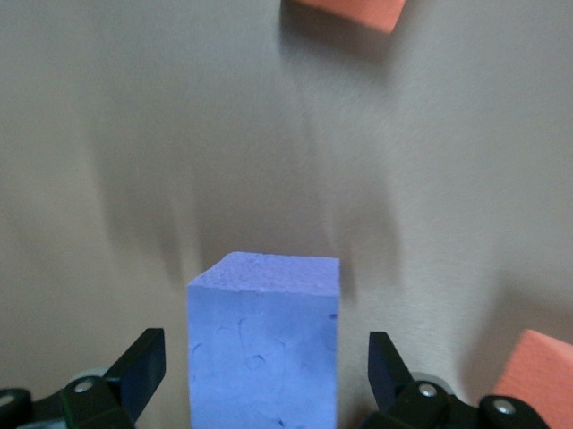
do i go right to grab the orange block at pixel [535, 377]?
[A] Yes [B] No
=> A
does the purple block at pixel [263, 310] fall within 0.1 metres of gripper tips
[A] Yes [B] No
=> A
